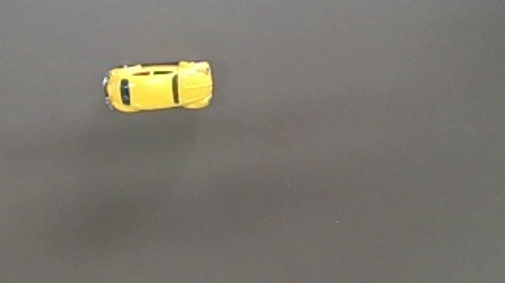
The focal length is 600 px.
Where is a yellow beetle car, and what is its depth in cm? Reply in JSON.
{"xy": [135, 88], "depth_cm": 58.9}
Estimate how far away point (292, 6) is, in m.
0.608
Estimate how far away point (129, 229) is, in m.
0.658
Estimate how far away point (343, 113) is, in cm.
63.3
